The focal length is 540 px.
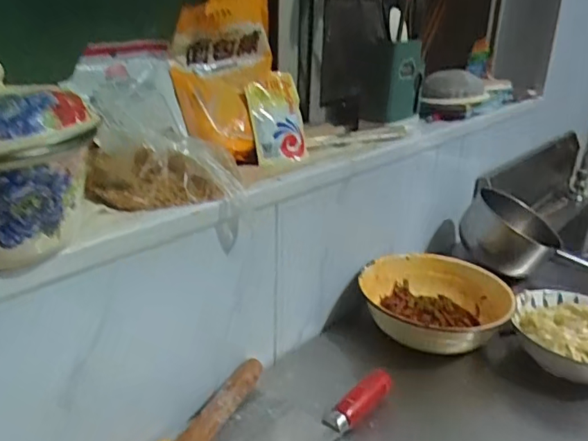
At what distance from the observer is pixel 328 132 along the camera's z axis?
0.814m

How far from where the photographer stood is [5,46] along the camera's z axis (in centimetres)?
70.1

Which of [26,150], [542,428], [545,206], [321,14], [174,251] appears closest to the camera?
[26,150]

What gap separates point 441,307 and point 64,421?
0.534m

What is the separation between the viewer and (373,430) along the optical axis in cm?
60.1

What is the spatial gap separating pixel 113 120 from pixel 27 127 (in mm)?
206

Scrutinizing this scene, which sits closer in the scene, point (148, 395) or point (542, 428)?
point (148, 395)

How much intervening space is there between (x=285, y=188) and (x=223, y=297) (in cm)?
14.4

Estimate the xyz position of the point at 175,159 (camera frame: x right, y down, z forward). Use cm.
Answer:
(-11.6, -6.0, 52.6)

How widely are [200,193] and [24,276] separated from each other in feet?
0.600

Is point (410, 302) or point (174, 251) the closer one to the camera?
point (174, 251)

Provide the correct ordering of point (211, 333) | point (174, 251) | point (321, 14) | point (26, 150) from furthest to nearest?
point (321, 14)
point (211, 333)
point (174, 251)
point (26, 150)

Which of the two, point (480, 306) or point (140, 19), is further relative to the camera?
point (480, 306)

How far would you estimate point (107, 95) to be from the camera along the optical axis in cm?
56.0

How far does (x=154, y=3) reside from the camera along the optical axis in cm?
60.3

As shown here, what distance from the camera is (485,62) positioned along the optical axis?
1.096 meters

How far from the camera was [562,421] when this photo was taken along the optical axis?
0.678 metres

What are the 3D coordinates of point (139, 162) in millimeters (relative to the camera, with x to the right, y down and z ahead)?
(-150, -56, 527)

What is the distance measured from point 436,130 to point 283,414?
0.523m

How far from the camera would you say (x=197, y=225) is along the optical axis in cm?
52.7

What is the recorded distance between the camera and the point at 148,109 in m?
0.595

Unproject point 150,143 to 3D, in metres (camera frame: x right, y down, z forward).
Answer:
(-0.137, -0.074, 0.516)

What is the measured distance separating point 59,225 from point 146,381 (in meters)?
0.228
